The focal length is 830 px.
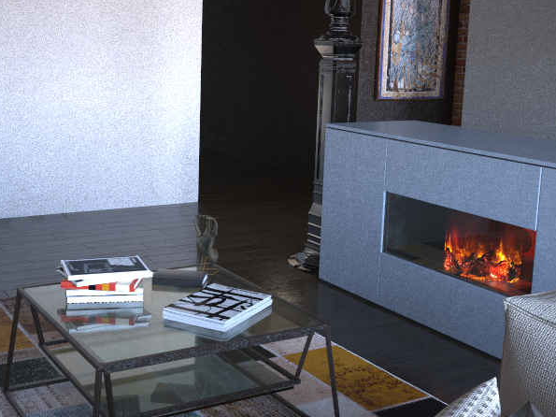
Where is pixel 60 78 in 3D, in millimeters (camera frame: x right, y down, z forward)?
(-1500, -897, 5609)

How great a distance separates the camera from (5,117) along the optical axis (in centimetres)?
545

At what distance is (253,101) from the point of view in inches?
333

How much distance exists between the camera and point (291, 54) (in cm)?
783

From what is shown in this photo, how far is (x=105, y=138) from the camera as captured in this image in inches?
231

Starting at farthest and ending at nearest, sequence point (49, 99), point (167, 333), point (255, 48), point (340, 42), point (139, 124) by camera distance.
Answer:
point (255, 48) > point (139, 124) > point (49, 99) > point (340, 42) > point (167, 333)

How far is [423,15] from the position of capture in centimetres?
721

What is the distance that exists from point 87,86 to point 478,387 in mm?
4863

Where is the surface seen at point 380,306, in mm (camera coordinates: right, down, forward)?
(493, 469, 4048)

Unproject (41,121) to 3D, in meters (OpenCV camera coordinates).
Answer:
(-1.62, -0.60, 5.59)

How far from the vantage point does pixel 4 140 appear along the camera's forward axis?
5481mm

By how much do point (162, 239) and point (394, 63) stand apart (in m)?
2.98

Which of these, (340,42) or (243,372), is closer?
(243,372)

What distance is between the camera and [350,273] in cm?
421

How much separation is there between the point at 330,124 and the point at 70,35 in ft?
7.51

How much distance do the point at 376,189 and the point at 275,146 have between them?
4.26 metres

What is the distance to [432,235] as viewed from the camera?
12.2 feet

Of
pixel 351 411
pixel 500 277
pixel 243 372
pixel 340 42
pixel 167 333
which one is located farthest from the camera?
pixel 340 42

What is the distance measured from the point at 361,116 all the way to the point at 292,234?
200 cm

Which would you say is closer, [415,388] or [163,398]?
[163,398]

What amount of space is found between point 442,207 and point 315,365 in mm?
917

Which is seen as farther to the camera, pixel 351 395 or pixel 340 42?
pixel 340 42

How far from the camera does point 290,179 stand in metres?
7.58
